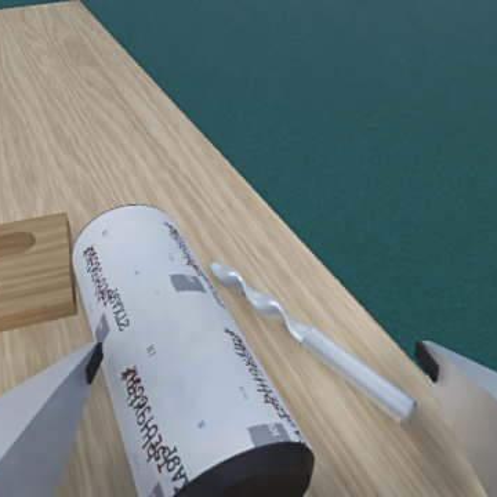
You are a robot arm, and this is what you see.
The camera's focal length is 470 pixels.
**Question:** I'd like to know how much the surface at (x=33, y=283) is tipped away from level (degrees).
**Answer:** 0°

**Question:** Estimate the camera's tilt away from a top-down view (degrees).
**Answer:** 50°

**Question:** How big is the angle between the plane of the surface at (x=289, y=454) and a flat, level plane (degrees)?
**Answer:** 56°

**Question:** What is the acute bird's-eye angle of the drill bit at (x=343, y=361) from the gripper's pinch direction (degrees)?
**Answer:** 48°

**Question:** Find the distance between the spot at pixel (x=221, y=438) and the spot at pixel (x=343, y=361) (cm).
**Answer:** 9 cm

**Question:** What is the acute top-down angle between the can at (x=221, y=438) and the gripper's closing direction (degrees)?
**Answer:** 66°

